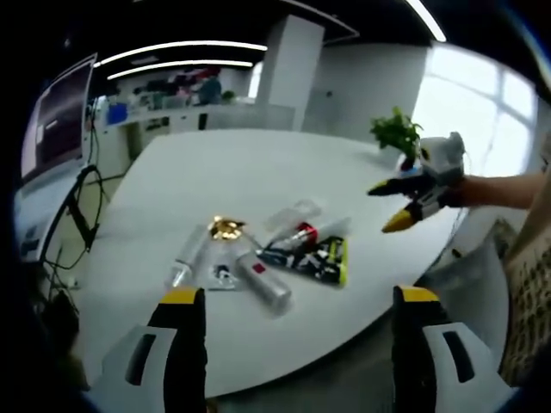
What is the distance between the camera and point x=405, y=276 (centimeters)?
Looks like 29.3 centimeters.

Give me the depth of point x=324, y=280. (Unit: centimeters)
26.7 centimeters from the camera.

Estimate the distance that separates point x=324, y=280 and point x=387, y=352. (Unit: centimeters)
Close to 15.4 centimeters.

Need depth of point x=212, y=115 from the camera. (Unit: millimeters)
Looks like 1088 millimeters.

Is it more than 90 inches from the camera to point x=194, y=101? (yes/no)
yes

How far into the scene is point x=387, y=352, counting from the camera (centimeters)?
Depth: 17.0 centimeters.

